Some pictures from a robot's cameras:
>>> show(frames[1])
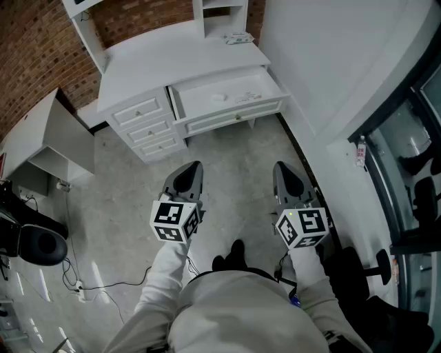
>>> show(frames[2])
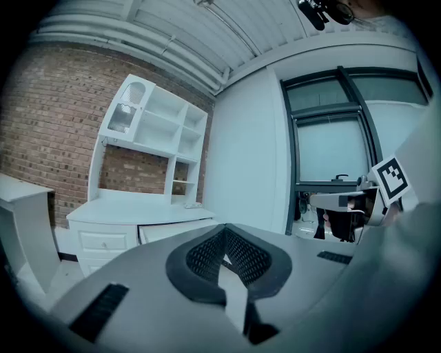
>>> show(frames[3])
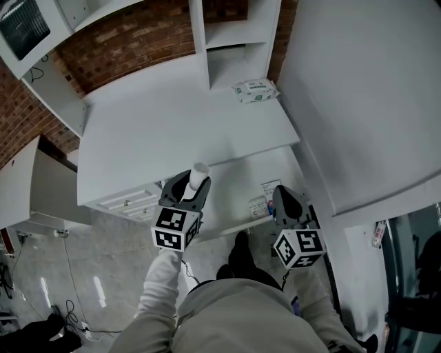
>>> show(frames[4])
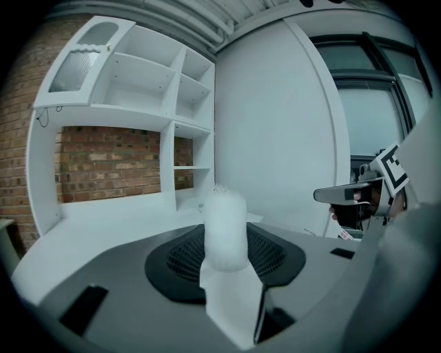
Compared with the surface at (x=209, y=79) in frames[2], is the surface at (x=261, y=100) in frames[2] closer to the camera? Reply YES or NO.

YES

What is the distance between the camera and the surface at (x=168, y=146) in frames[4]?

19.6 inches

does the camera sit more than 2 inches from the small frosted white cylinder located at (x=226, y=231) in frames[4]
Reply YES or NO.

YES

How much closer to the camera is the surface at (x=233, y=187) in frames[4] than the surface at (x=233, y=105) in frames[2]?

15.6 inches

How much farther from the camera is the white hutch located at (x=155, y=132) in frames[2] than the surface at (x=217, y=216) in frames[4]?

35.1 inches

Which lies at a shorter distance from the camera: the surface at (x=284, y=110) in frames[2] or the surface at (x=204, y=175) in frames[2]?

the surface at (x=284, y=110) in frames[2]

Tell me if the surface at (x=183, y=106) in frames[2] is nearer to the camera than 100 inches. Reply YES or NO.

YES

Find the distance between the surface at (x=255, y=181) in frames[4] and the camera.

32.3 inches

